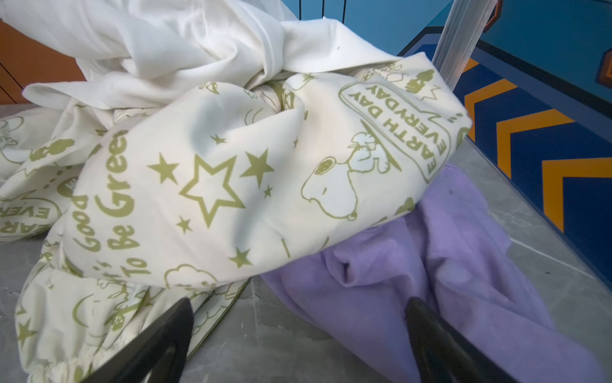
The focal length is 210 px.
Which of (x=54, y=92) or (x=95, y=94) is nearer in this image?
(x=95, y=94)

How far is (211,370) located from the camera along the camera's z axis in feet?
0.453

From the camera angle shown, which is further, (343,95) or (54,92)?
(54,92)

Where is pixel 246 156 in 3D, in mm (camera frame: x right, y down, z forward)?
(-22, -11, 89)

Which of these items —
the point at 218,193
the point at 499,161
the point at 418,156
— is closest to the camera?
the point at 218,193

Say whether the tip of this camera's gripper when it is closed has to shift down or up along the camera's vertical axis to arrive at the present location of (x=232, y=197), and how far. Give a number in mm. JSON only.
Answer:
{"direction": "up", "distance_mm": 46}

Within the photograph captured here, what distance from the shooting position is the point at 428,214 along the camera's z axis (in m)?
0.143

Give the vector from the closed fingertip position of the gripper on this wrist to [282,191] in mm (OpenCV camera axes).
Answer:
(-7, -48, 10)

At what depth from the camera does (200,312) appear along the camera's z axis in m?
0.153

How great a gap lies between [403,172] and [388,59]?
0.353ft

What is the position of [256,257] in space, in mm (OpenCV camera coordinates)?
(-18, 28, 90)

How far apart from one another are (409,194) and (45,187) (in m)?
0.247

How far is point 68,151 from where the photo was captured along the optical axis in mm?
151

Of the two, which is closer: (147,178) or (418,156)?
(147,178)

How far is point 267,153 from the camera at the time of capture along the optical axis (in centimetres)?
9.4

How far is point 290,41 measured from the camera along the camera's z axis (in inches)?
6.06

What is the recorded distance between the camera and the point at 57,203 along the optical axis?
6.30 inches

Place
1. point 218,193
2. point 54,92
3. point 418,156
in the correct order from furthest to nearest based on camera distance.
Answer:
point 54,92, point 418,156, point 218,193

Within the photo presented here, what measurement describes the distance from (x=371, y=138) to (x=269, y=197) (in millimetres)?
62

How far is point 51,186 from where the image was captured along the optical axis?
0.525 ft

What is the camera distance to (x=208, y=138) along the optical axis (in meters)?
0.094

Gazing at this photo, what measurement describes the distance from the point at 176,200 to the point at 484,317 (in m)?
0.151

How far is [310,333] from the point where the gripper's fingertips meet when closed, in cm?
7.4

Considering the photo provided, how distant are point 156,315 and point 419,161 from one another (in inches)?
6.89

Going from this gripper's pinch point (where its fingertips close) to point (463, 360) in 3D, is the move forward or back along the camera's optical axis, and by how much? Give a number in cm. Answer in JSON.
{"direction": "back", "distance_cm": 3.2}

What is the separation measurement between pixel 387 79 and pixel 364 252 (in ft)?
0.384

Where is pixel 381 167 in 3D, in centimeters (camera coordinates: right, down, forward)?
(4.2, -0.9, 10.9)
